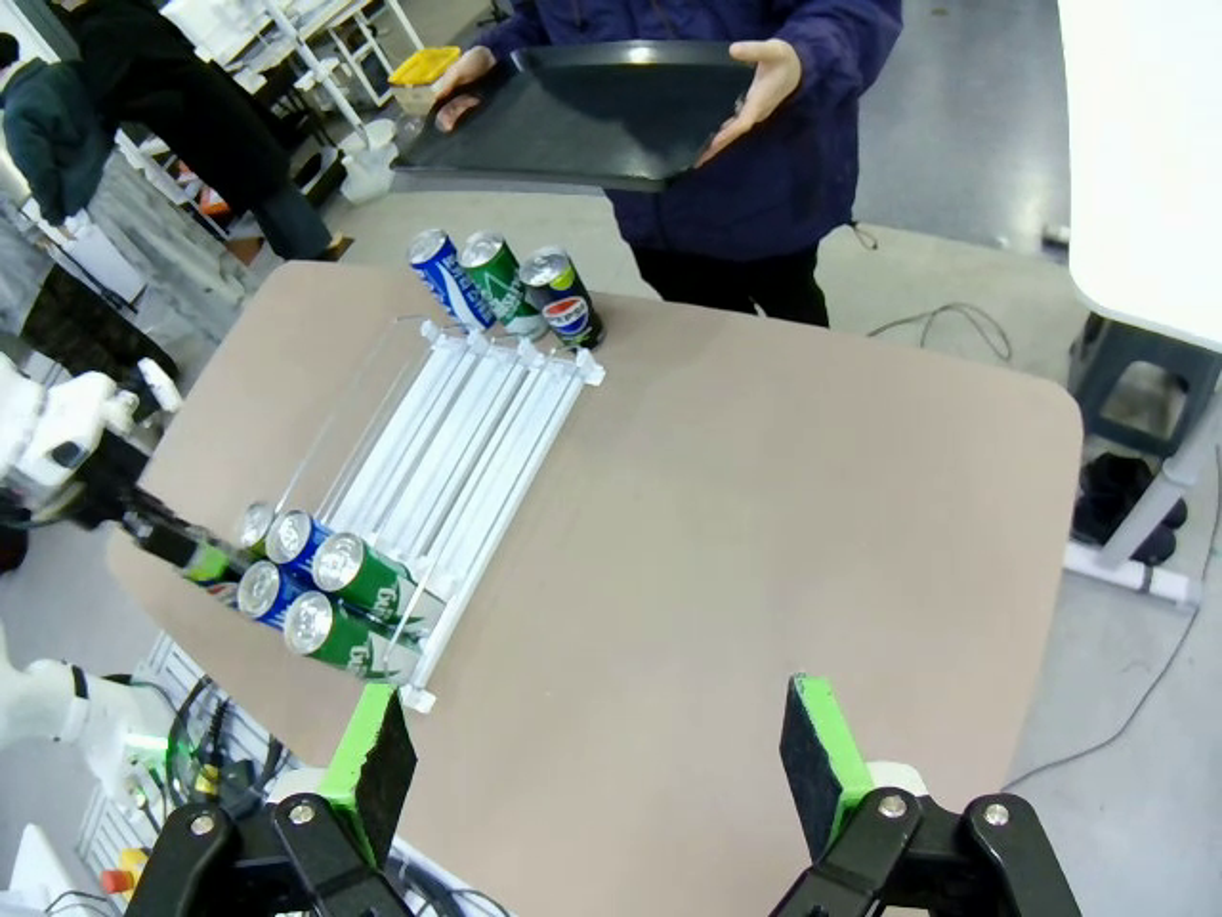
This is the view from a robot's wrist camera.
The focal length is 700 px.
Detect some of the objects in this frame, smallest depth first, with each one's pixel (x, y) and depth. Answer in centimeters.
1. green soda can: [317, 625]; 50.8 cm
2. blue soda can: [266, 591]; 54.2 cm
3. green soda can: [380, 587]; 54.9 cm
4. blue soda can: [293, 541]; 55.6 cm
5. blue soda can: [552, 283]; 64.4 cm
6. green soda can: [487, 258]; 66.5 cm
7. white table: [1144, 77]; 68.2 cm
8. blue soda can: [432, 255]; 69.9 cm
9. white can rack: [438, 474]; 71.6 cm
10. dark gray stool: [1104, 348]; 111.2 cm
11. white bucket: [369, 178]; 263.9 cm
12. yellow plastic container: [413, 83]; 274.4 cm

